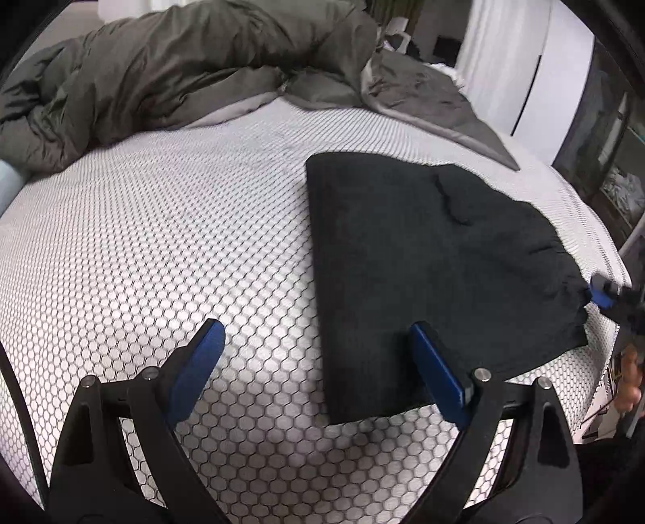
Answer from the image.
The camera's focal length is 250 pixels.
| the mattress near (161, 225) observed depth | 22.6 cm |
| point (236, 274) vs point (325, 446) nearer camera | Point (325, 446) |
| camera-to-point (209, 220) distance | 24.1 cm |
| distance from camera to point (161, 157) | 32.4 cm |
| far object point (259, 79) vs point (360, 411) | Point (259, 79) |
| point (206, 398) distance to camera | 13.2 cm |
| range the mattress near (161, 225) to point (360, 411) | 24.6 cm |
